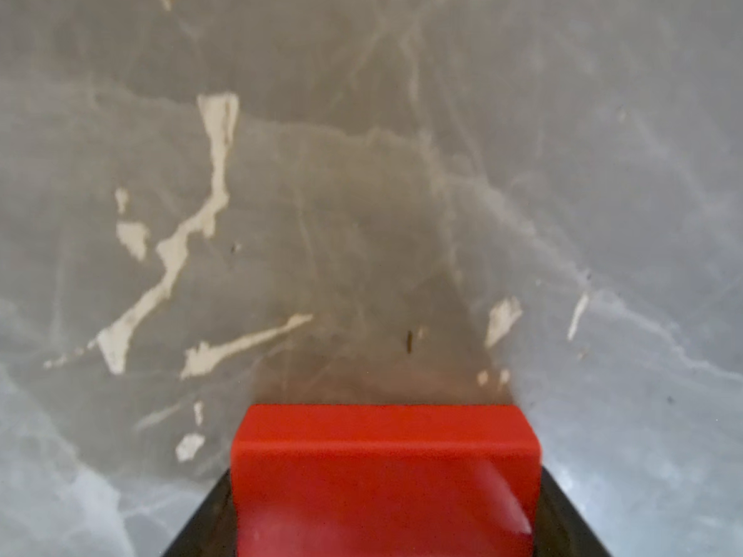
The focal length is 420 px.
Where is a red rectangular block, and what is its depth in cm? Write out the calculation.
Position in the image: (373, 493)
Opposite edges: (233, 493), (538, 493)
Size in pixels = 538 - 233 = 305 px
Actual size ≈ 5.8 cm
Distance from the camera = focal length × actual size / size in pixels = 420 × 5.8 / 305 = 8.0 cm
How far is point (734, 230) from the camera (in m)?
0.085
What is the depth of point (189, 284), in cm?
8.5
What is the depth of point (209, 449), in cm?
9.2
